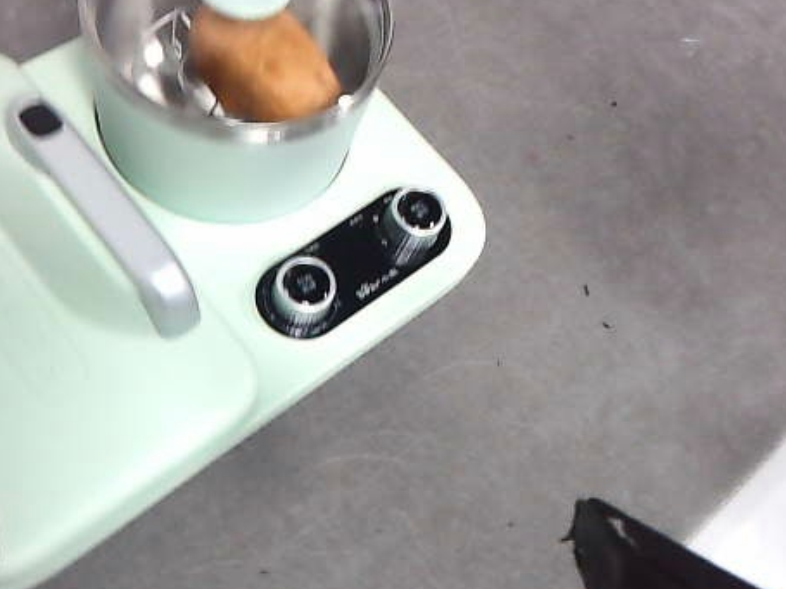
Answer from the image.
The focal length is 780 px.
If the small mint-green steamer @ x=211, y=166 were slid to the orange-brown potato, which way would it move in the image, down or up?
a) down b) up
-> b
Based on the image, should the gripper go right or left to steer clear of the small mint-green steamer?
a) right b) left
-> a
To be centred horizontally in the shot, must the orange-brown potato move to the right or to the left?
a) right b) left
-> a
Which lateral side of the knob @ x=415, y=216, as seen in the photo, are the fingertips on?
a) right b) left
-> b
